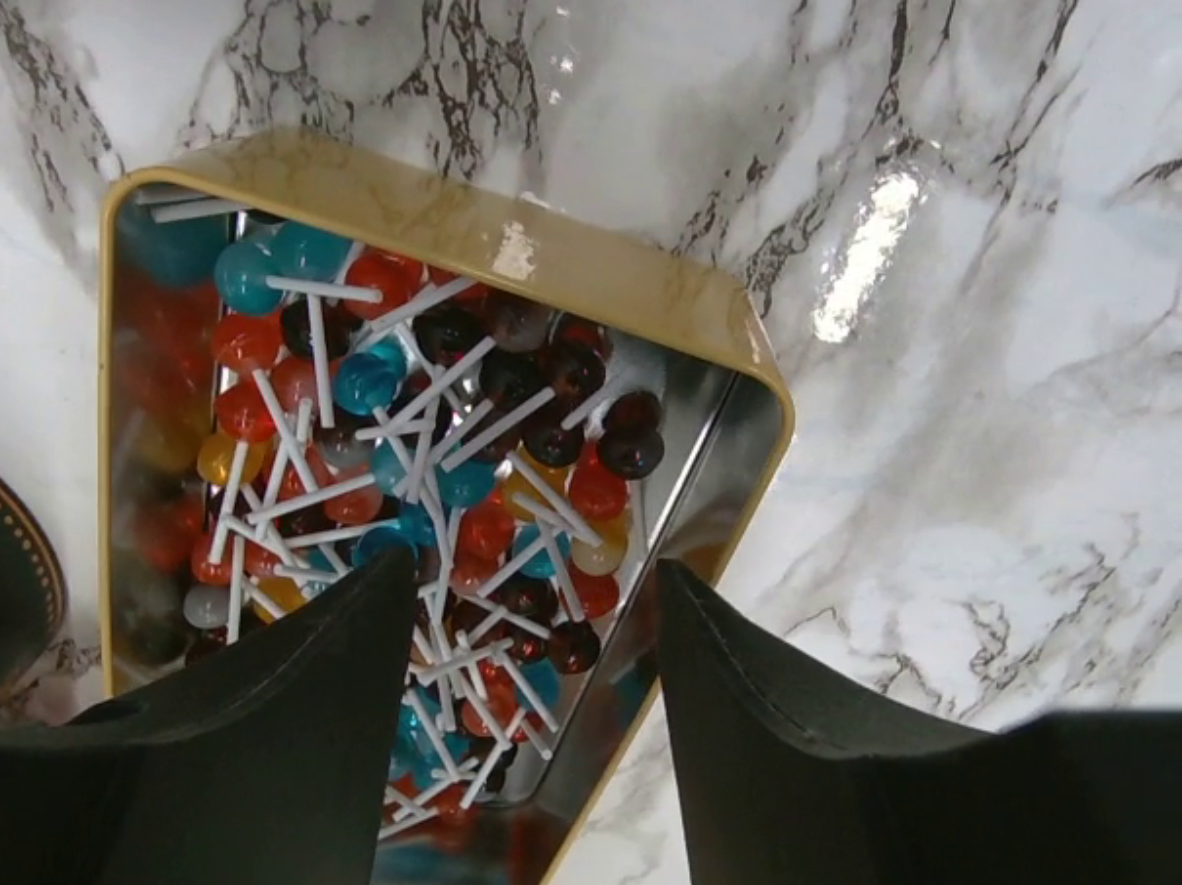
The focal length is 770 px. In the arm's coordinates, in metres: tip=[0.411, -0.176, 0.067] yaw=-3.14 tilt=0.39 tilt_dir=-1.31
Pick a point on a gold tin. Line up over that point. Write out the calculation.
Gold tin: at (471, 884)
Where the gripper would land: (544, 511)
Error right in the image: about -0.024 m
Error up in the image: about -0.136 m
Image right, in the arm's axes = (cos(yaw), sin(yaw)) = (cos(-3.14), sin(-3.14)) = (-1.000, -0.002)
Image up, in the arm's axes = (-sin(yaw), cos(yaw)) = (0.002, -1.000)
Move = error right * image right + error up * image up = -0.024 * (-1.000, -0.002) + (-0.136) * (0.002, -1.000) = (0.024, 0.136) m
Goal = tip + move = (0.411, -0.176) + (0.024, 0.136) = (0.435, -0.040) m
Length of the move = sqrt(0.024^2 + 0.136^2) = 0.138 m
Lined up already (within 0.02 m)? 0.138 >= 0.02, so no
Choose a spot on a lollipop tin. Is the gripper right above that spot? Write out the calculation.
Lollipop tin: at (368, 352)
Where the gripper would land: (544, 511)
Error right in the image: about -0.035 m
Error up in the image: about 0.036 m
Image right, in the arm's axes = (cos(yaw), sin(yaw)) = (cos(-3.14), sin(-3.14)) = (-1.000, -0.002)
Image up, in the arm's axes = (-sin(yaw), cos(yaw)) = (0.002, -1.000)
Move = error right * image right + error up * image up = -0.035 * (-1.000, -0.002) + 0.036 * (0.002, -1.000) = (0.035, -0.036) m
Goal = tip + move = (0.411, -0.176) + (0.035, -0.036) = (0.446, -0.212) m
Length of the move = sqrt(0.035^2 + (-0.036)^2) = 0.050 m
Lined up (within 0.02 m)? 0.050 >= 0.02, so no
